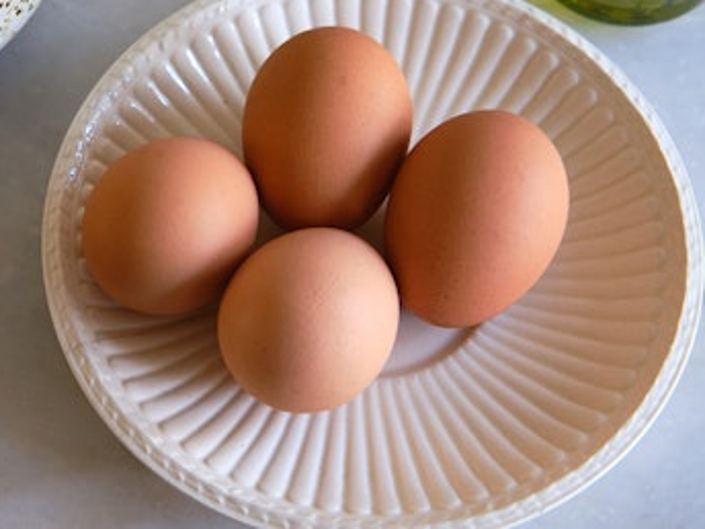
will need to grip the brown egg at (x=476, y=216), how wide is it
Measure in inches. Format: JSON -> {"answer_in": 1.7}
